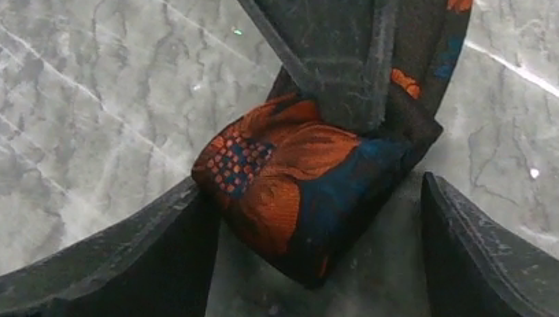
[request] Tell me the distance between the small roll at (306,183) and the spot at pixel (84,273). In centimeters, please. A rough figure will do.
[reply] 5 centimeters
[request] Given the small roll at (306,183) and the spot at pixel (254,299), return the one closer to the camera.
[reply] the small roll at (306,183)
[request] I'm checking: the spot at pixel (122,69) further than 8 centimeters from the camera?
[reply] yes
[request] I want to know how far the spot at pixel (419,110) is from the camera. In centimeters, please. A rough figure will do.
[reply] 14 centimeters
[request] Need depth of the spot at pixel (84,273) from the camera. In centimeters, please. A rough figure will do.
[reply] 9 centimeters
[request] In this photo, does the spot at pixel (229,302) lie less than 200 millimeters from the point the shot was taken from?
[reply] yes
